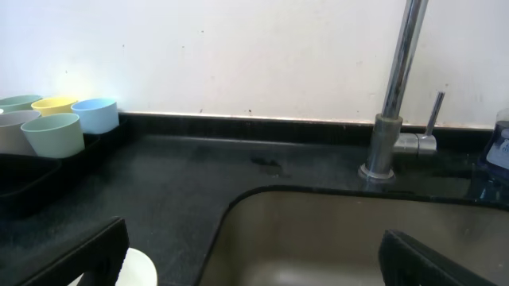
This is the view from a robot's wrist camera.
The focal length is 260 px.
Measured against the claw, the faucet lies right.
The remaining forward travel before the fingers are even with the faucet is 0.275 m.
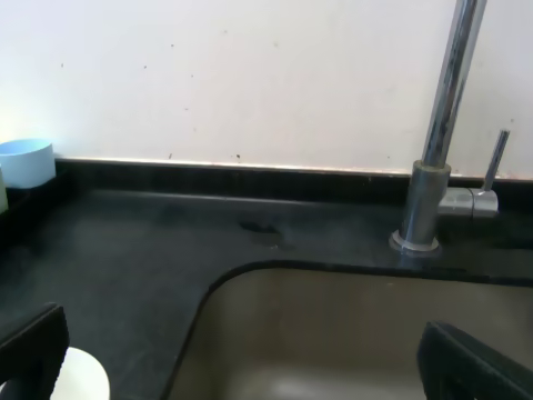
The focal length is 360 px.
Measured against the claw, the faucet lies right.
The remaining forward travel before the fingers are even with the faucet is 0.275 m.
